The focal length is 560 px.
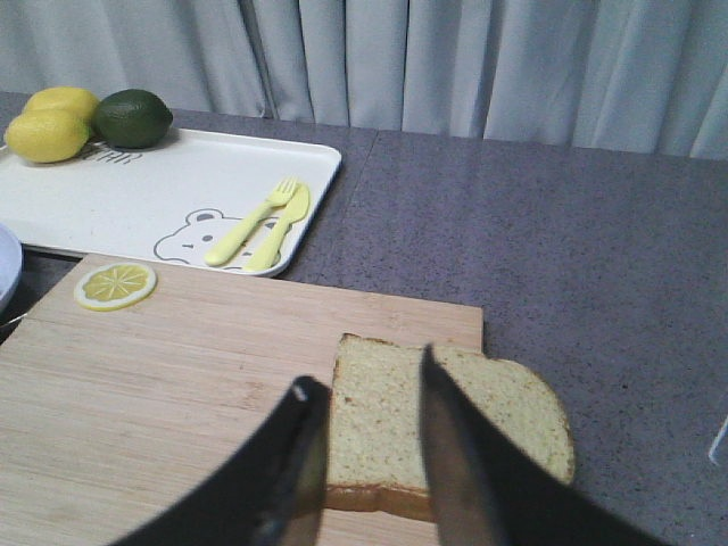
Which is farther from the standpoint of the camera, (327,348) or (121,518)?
(327,348)

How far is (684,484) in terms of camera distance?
1.089 ft

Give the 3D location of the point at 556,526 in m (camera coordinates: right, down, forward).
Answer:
(0.022, 0.030, 0.064)

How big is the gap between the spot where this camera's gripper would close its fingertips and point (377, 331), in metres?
0.29

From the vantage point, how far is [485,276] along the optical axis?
491mm

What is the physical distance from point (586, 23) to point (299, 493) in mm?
685

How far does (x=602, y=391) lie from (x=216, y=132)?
1.697ft

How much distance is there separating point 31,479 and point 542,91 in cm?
64.4

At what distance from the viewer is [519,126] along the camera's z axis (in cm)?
71.9

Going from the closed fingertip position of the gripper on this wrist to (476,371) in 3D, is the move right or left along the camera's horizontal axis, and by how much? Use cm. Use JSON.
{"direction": "right", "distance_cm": 7.0}

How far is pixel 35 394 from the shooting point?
1.160 ft

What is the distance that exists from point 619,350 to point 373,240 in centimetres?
22.9

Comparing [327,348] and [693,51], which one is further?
[693,51]

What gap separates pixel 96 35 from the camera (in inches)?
29.75

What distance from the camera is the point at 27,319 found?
1.337 feet

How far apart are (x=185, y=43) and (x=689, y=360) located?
2.207 feet

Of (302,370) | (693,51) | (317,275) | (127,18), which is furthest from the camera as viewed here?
(127,18)

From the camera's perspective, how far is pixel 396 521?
29.3cm

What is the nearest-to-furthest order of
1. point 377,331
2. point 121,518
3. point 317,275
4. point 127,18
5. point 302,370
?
point 121,518 < point 302,370 < point 377,331 < point 317,275 < point 127,18

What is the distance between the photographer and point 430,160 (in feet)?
2.23

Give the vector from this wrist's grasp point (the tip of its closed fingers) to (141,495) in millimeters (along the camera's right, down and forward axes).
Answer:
(-119, 93, 184)

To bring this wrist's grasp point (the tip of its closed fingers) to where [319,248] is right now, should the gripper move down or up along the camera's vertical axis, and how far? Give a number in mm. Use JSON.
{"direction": "up", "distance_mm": 42}

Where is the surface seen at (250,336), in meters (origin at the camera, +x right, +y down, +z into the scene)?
(-0.078, 0.054, 0.400)

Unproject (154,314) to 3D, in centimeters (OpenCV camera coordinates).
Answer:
(-15.2, 4.0, 41.5)

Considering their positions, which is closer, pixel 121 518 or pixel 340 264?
pixel 121 518

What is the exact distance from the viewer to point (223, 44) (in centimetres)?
72.9

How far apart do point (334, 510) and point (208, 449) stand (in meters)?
0.08
